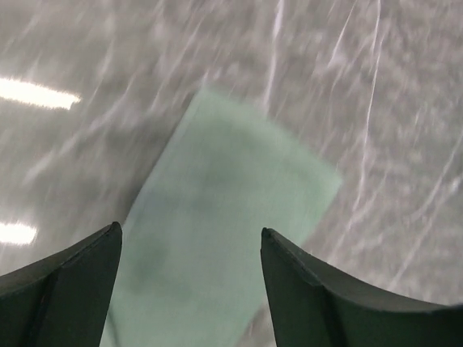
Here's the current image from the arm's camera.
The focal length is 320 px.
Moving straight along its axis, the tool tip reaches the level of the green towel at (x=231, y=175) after 9.3 cm.
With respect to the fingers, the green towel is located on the right.
